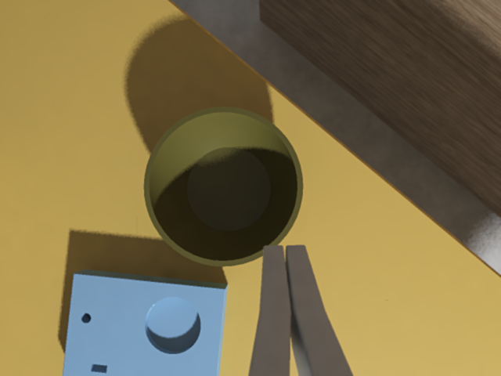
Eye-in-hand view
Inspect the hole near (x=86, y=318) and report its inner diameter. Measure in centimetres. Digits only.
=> 0.6
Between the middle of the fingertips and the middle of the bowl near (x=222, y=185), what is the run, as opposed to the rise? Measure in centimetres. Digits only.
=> 4.4
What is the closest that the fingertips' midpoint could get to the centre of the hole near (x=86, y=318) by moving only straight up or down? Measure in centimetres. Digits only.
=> 13.3
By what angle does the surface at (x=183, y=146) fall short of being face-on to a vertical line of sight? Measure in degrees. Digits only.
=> 64
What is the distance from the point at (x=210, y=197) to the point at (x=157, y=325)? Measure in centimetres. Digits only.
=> 9.0
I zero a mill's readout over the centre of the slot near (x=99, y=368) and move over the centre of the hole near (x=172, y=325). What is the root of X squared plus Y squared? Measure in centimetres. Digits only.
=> 5.5
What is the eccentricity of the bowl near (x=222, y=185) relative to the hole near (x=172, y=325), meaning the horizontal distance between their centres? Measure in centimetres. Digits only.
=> 9.4
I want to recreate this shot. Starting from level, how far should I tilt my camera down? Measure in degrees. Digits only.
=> 86
